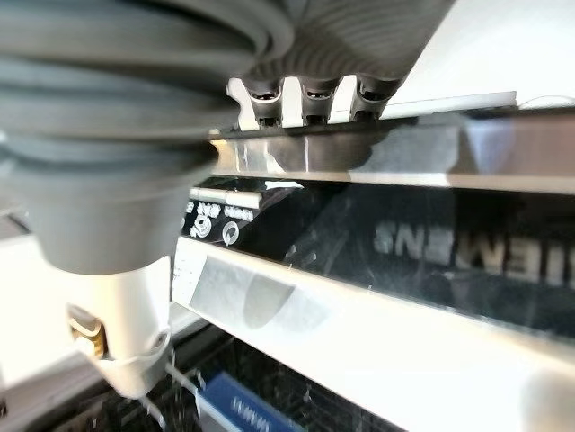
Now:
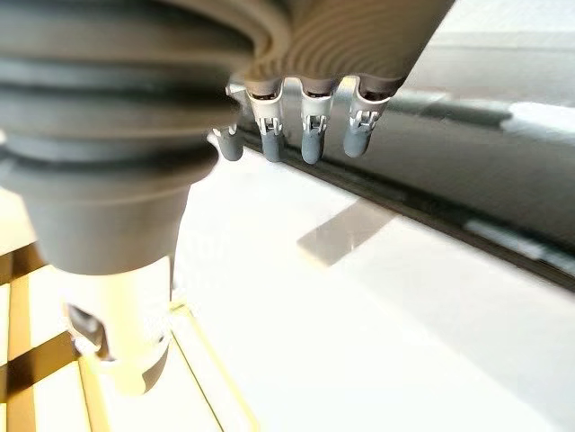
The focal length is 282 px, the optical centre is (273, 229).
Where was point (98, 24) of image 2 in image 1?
on the gripper
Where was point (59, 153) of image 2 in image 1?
on the gripper
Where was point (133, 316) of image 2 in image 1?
on the gripper
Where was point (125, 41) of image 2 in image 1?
on the gripper
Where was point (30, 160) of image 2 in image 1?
on the gripper
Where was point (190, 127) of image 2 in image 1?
on the gripper
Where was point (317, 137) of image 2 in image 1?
moved
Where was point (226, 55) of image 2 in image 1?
on the gripper
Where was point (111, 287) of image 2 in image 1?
on the gripper
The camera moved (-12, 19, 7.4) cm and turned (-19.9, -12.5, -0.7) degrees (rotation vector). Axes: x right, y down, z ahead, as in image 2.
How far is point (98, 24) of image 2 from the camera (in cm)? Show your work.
In image 1: it moves with the camera, so can't triangulate
Depth by eye ≈ 4.2 cm
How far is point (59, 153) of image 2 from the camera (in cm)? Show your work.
In image 1: it moves with the camera, so can't triangulate
Depth by eye ≈ 5.4 cm
